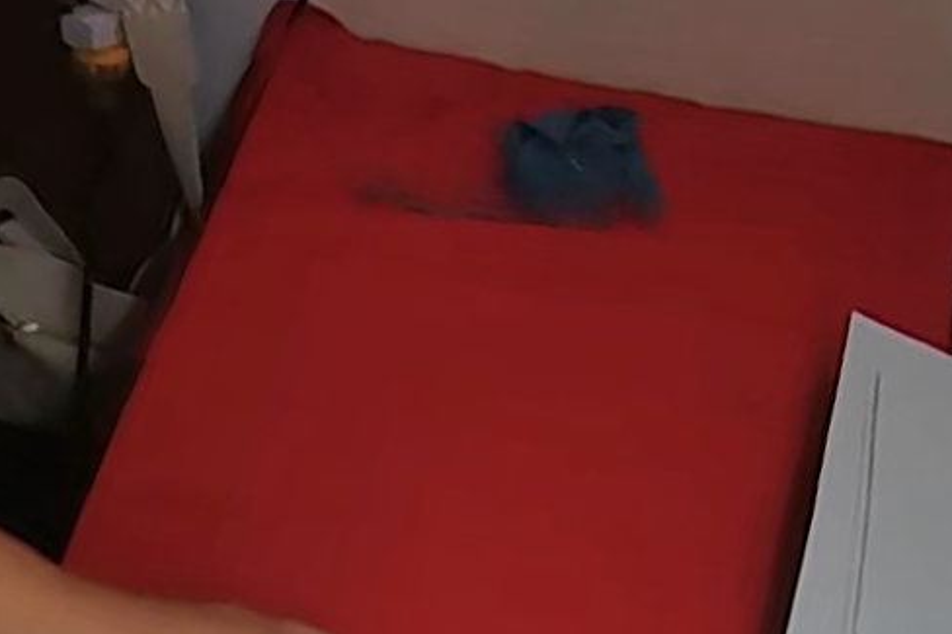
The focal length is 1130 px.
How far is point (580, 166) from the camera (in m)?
0.80
